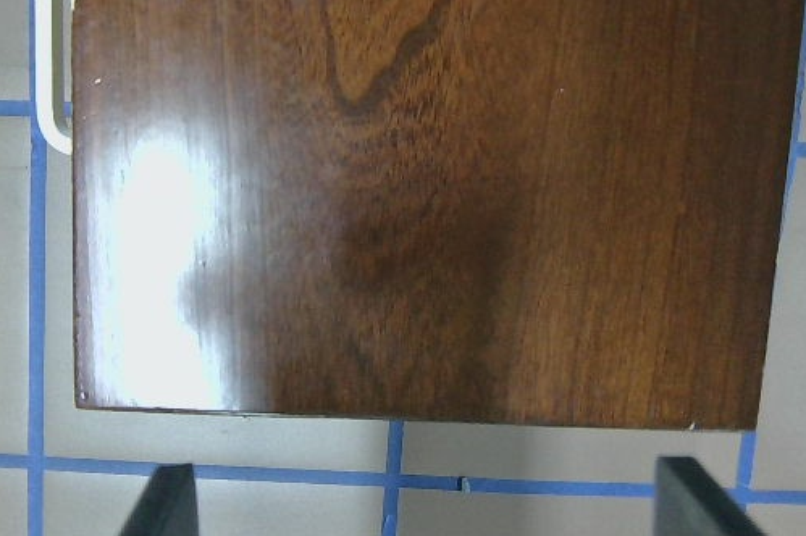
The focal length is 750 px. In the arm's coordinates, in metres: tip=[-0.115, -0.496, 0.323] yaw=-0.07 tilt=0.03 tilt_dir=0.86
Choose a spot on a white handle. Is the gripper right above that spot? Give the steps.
White handle: at (50, 115)
Where the gripper would land: (391, 333)
Error right in the image: about -0.141 m
Error up in the image: about 0.086 m
Image right, in the arm's axes = (cos(yaw), sin(yaw)) = (cos(-0.07), sin(-0.07)) = (0.998, -0.070)
Image up, in the arm's axes = (-sin(yaw), cos(yaw)) = (0.070, 0.998)
Move = error right * image right + error up * image up = -0.141 * (0.998, -0.070) + 0.086 * (0.070, 0.998) = (-0.135, 0.096) m
Goal = tip + move = (-0.115, -0.496) + (-0.135, 0.096) = (-0.250, -0.400) m
Distance to move = sqrt((-0.135)^2 + 0.096^2) = 0.166 m
Lined up (within 0.02 m)? 0.166 >= 0.02, so no
